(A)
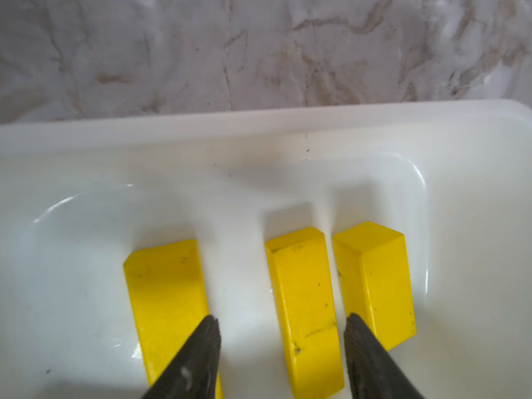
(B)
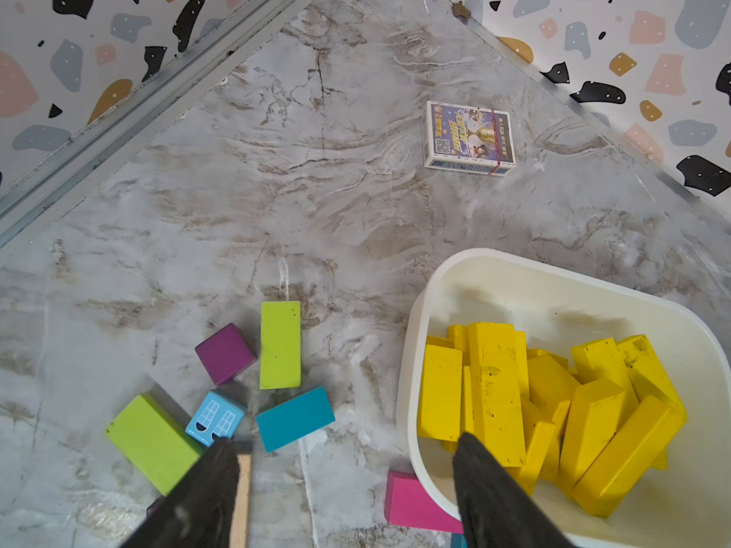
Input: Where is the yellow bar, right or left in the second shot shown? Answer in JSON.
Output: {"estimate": "right"}
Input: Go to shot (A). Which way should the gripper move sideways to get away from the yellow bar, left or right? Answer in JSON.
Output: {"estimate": "right"}
